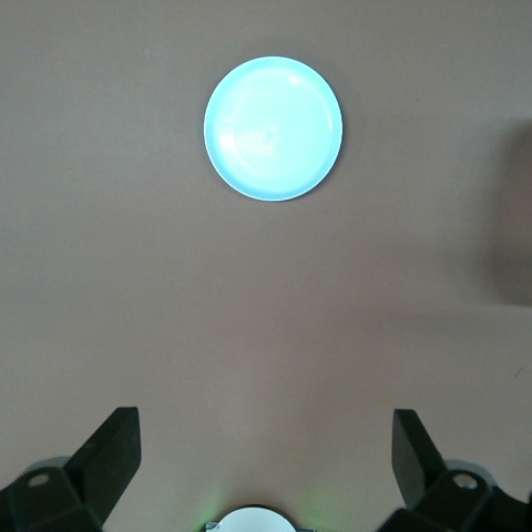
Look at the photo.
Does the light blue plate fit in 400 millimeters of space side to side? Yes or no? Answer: Yes
